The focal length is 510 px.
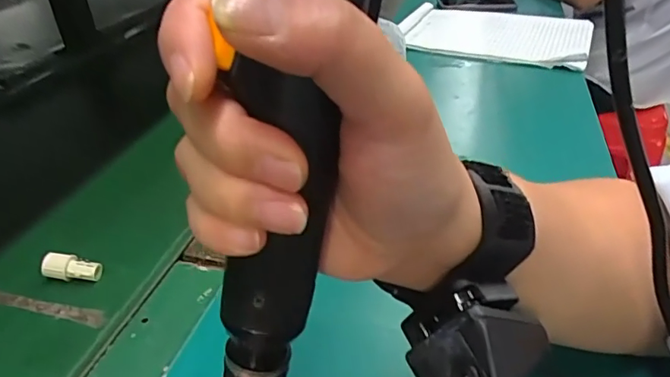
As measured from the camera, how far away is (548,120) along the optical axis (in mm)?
826

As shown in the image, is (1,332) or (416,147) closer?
(416,147)

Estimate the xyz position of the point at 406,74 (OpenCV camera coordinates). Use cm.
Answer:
(1.9, -3.0, 13.2)

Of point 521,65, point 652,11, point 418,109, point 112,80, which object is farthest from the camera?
point 652,11

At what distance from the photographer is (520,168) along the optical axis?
89.8 cm

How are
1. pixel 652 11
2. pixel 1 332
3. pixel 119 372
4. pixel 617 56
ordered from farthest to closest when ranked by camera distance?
1. pixel 652 11
2. pixel 1 332
3. pixel 119 372
4. pixel 617 56

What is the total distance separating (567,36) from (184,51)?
0.89 m

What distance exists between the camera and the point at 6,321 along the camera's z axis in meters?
0.37

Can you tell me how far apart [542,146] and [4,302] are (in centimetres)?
79.1

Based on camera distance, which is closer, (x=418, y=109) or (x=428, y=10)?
(x=418, y=109)

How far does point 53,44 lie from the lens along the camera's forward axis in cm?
82.9

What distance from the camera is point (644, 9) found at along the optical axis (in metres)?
1.03

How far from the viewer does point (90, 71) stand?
32.37 inches

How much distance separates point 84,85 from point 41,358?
1.911 feet

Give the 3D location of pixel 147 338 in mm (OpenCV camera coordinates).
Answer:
(-125, 100, 340)

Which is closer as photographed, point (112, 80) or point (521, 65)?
point (521, 65)

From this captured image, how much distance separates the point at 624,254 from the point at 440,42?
28.87 inches

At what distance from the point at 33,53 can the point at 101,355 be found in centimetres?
70.1

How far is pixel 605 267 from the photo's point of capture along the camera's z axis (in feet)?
0.80

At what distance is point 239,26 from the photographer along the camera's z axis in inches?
4.61

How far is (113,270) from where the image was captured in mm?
417

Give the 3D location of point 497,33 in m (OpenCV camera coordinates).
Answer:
(0.290, -0.276, 0.909)

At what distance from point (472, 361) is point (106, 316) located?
293 mm
